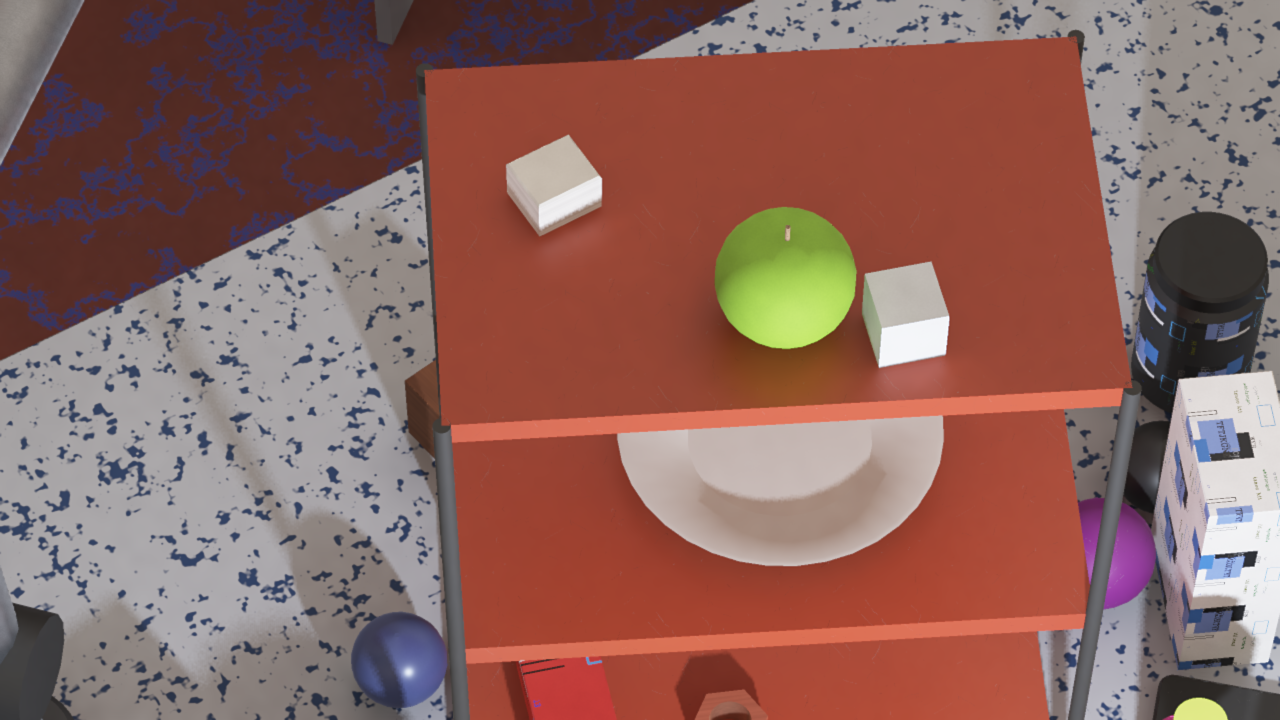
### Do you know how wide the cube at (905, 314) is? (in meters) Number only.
0.04

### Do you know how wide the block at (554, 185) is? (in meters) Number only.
0.04

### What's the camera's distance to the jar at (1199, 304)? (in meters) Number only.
2.54

